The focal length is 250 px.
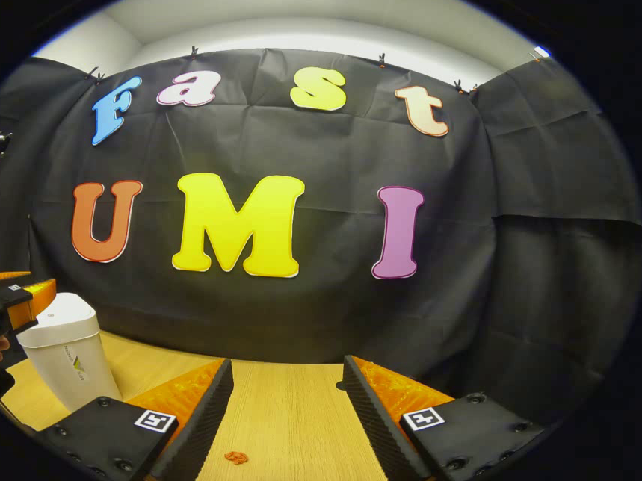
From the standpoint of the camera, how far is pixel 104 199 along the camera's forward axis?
541mm

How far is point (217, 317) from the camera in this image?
62.0cm

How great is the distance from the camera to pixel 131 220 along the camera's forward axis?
1.855ft

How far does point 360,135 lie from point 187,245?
642mm

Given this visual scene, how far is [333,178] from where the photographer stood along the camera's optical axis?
664mm

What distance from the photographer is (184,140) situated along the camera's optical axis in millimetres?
611

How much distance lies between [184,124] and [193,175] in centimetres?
23.6

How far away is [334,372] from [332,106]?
98.4cm

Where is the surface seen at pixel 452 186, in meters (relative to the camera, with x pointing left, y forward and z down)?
(-0.447, 0.703, -0.210)

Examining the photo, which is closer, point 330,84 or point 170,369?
point 170,369

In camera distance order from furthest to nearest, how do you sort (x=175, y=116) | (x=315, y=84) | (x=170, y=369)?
1. (x=315, y=84)
2. (x=175, y=116)
3. (x=170, y=369)

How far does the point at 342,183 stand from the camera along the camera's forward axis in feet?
2.187

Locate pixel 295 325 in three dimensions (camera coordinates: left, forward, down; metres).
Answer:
(0.070, 0.660, 0.282)

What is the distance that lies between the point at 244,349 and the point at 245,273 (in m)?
0.294

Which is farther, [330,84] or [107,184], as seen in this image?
[330,84]

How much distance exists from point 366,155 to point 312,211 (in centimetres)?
26.6

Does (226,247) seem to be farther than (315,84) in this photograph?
No

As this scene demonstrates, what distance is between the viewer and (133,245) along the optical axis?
564 mm

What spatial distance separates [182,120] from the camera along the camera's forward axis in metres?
0.613

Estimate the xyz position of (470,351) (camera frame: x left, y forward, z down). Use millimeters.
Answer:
(-590, 688, 453)

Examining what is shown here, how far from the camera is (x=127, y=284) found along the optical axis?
556 millimetres

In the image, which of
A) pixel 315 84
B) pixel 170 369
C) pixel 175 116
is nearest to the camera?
pixel 170 369

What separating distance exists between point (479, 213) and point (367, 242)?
0.453m
